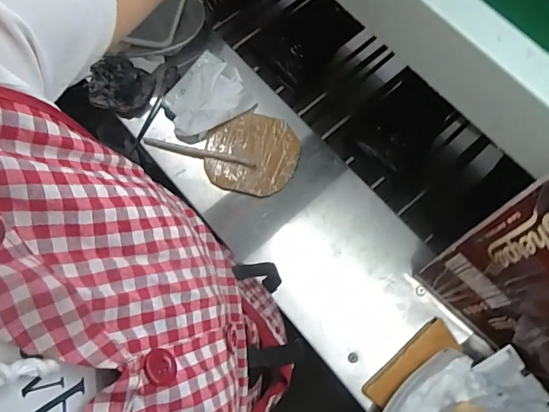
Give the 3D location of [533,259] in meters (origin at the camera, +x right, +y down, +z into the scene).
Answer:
(0.264, 0.054, 0.399)

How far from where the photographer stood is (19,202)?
22.2 cm

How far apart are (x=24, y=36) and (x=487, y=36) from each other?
0.353 meters

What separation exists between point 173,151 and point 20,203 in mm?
467

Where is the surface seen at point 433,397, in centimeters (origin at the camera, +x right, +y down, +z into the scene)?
(21.3, 25.6, 52.6)

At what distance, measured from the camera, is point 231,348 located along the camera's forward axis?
32.3 centimetres

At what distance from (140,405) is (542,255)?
1.260 ft

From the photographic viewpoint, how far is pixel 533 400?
524 millimetres

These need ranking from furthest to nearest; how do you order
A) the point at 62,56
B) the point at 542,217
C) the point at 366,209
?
the point at 366,209 > the point at 542,217 > the point at 62,56

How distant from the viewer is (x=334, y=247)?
639 millimetres

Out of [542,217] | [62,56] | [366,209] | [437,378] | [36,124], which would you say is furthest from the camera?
[366,209]

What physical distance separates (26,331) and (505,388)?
0.568 metres

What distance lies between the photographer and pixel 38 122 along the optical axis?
0.772ft

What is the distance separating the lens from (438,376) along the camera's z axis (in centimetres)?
53.0

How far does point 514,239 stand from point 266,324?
0.295 metres

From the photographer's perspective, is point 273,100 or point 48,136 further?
point 273,100

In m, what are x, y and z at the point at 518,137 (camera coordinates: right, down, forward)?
(0.232, -0.065, 0.372)

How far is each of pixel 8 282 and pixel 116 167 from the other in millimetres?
113

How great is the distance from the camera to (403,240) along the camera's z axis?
636 mm

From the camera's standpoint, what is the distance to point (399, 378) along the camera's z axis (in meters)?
0.564

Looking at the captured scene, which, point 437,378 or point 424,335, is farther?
point 424,335

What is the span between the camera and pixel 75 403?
0.233 metres

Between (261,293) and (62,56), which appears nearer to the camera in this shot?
(62,56)
